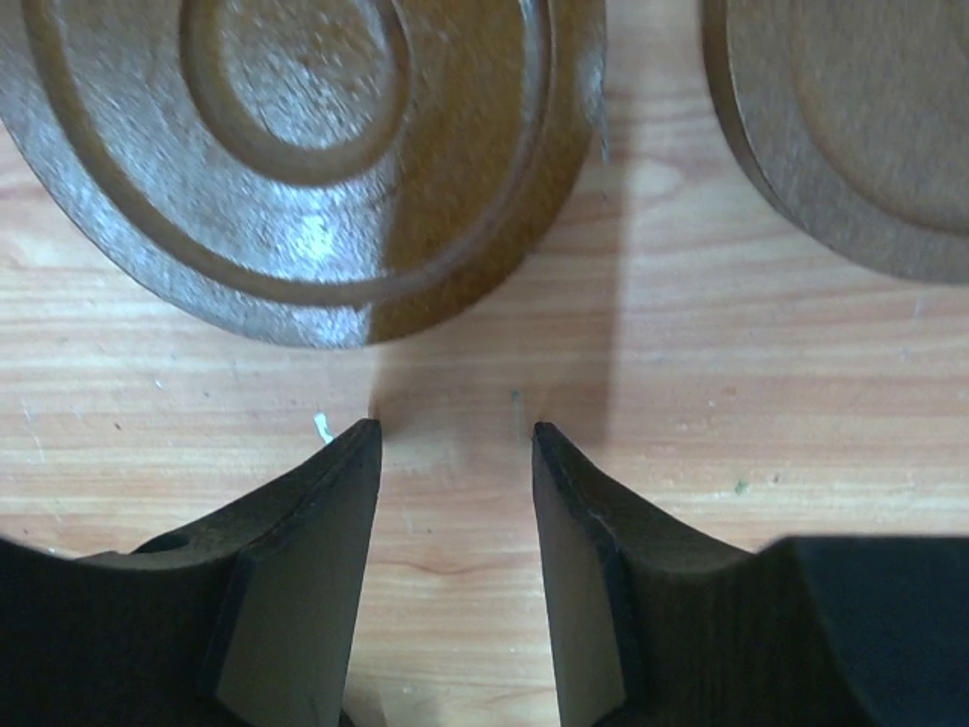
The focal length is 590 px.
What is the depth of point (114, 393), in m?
0.15
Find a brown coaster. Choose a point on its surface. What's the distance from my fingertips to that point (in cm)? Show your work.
Where the fingertips would meet: at (454, 437), depth ≈ 14.9 cm
Brown coaster: at (321, 173), depth ≈ 11.2 cm
Forward = object depth - fingertip depth = 11.2 - 14.9 = -3.7 cm
Right of the fingertips ≈ -2.4 cm
Down from the fingertips ≈ -5.5 cm
Distance = √(forward² + right² + down²) = √((-3.7)² + (-2.4)² + (-5.5)²) = 7.0 cm
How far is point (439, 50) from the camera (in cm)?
10.0
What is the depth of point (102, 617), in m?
0.04
